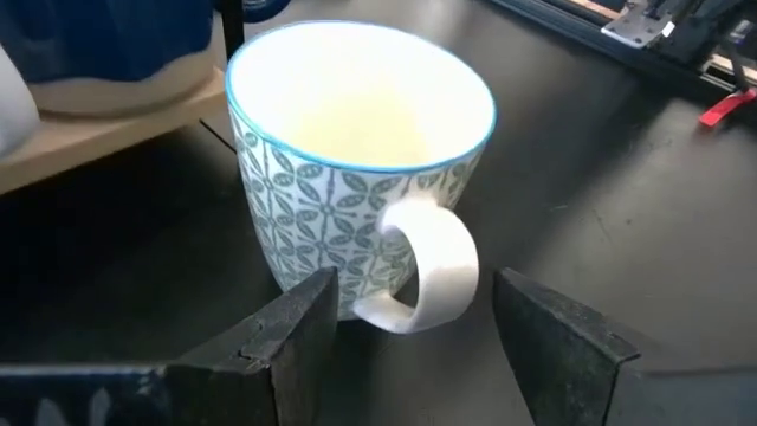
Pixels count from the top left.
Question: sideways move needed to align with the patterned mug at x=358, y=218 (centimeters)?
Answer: 1.7 centimeters to the left

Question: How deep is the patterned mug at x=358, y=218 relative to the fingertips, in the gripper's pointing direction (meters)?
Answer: 0.006 meters

